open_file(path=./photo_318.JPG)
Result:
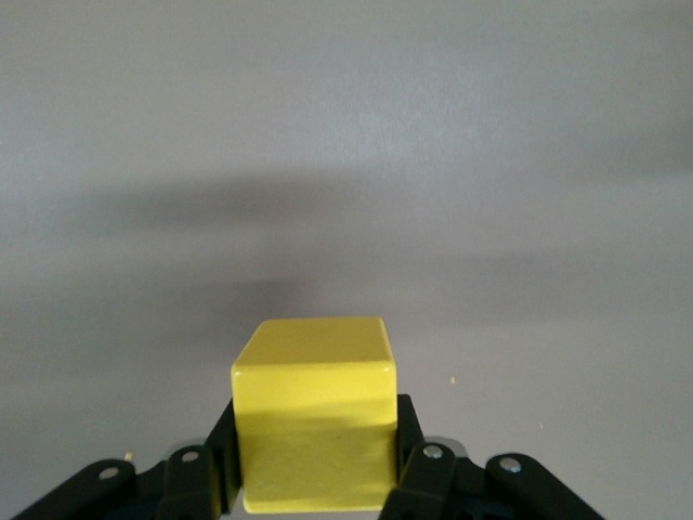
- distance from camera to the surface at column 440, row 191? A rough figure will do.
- 0.27 m
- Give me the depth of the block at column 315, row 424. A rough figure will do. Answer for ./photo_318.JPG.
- 0.12 m
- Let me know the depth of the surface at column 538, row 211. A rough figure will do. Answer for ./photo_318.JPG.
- 0.28 m
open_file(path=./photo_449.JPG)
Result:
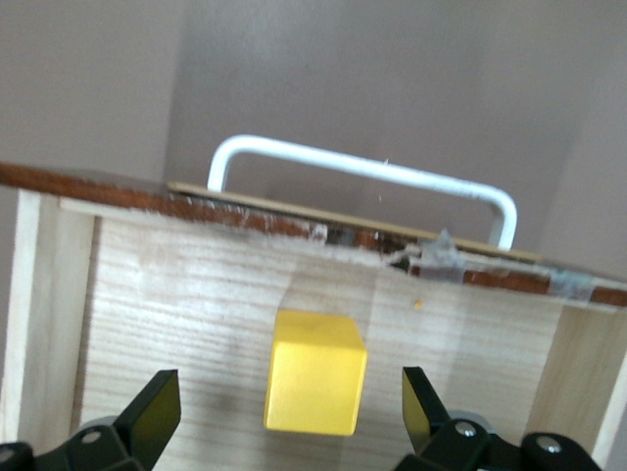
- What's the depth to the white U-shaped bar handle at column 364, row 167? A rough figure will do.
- 0.20 m
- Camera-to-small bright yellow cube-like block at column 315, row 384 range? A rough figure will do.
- 0.18 m
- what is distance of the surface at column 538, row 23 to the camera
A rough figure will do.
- 0.31 m
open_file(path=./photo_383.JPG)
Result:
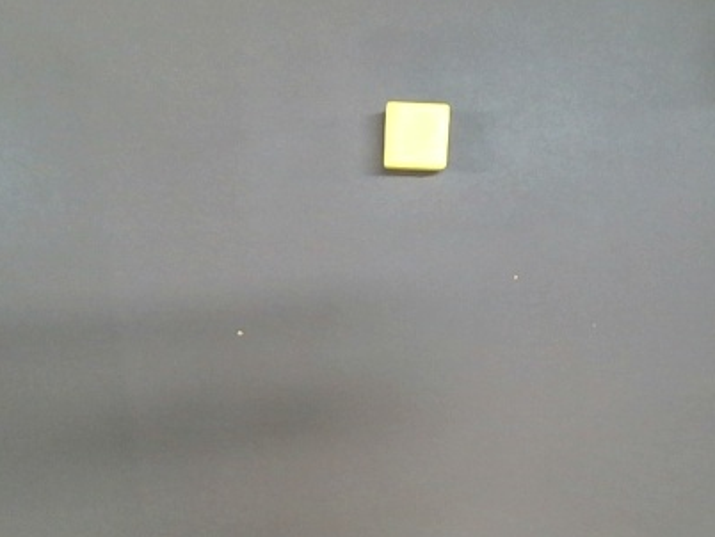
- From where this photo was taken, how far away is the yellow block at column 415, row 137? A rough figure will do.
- 0.54 m
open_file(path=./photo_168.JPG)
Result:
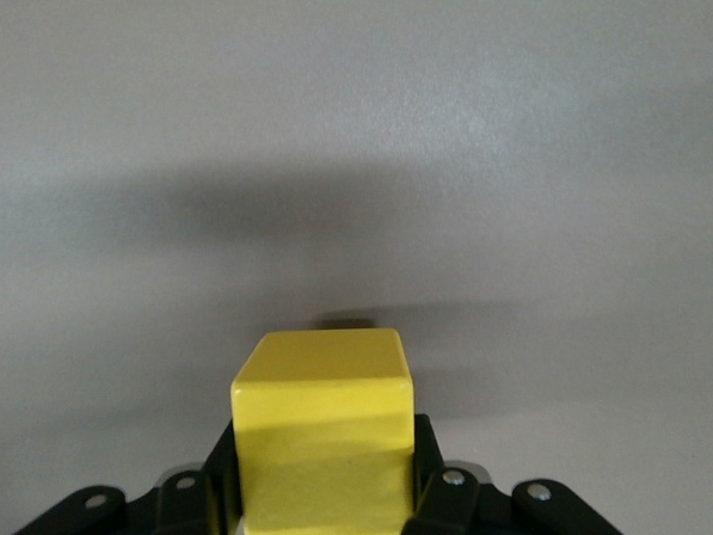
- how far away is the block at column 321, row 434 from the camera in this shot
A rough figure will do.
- 0.12 m
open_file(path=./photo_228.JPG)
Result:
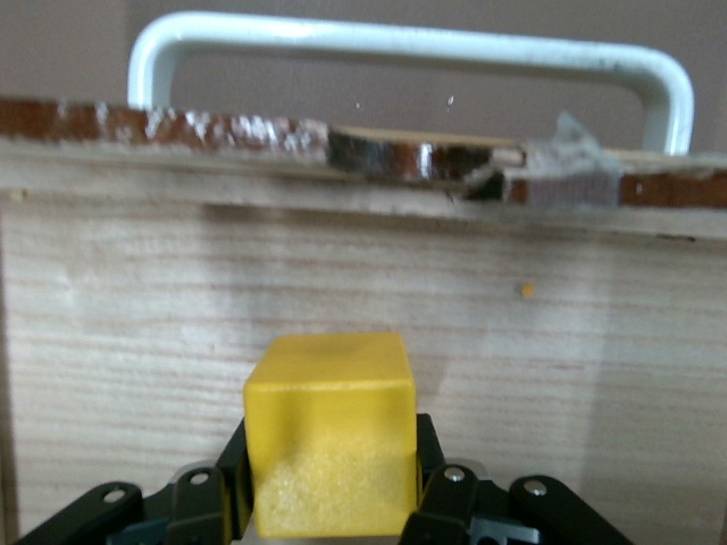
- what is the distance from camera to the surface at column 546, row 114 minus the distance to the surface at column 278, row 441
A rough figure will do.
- 0.13 m
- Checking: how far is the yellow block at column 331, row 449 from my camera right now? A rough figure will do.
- 0.13 m
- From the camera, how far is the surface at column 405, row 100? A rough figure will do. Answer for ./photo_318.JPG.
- 0.26 m
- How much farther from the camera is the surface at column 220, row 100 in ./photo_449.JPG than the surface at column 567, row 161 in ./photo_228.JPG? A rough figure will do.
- 0.22 m
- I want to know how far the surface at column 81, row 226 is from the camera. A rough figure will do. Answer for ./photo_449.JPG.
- 0.21 m
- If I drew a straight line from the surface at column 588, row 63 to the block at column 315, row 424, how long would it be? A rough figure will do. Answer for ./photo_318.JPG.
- 0.27 m
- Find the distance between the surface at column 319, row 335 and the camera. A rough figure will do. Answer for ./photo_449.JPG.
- 0.20 m
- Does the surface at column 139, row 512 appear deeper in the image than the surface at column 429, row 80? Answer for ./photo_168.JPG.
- no
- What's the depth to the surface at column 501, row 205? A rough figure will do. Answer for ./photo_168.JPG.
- 0.17 m
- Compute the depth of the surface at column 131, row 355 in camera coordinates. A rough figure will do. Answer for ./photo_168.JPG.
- 0.18 m
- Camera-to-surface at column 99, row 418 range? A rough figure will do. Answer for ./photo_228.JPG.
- 0.18 m
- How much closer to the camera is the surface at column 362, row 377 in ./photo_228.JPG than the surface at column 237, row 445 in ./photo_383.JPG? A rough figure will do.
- 0.49 m
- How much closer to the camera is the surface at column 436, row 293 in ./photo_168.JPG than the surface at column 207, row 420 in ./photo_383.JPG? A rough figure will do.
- 0.44 m
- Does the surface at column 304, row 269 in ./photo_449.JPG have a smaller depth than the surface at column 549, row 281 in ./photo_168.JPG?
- no
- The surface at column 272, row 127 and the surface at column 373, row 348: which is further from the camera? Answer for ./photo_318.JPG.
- the surface at column 272, row 127
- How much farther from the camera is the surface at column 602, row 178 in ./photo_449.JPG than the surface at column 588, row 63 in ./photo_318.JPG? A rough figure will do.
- 0.09 m
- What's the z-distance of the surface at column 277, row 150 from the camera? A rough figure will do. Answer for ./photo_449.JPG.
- 0.19 m
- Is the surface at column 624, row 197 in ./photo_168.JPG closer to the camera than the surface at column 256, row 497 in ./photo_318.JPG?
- no
